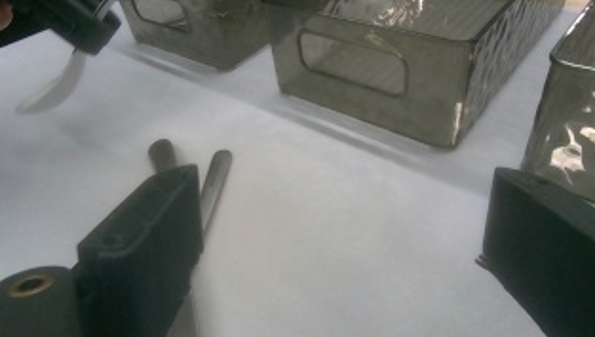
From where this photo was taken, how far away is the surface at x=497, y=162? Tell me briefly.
The surface at x=497, y=162 sits about 25.2 cm away.
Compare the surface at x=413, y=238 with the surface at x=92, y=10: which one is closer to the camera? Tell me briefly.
The surface at x=413, y=238 is closer to the camera.
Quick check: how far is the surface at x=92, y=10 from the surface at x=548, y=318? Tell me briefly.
Somewhere around 29.0 cm.
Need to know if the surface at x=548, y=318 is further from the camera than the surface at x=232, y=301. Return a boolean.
False
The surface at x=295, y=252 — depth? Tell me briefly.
The depth is 22.2 cm.
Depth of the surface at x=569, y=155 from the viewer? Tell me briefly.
Roughly 20.9 cm.
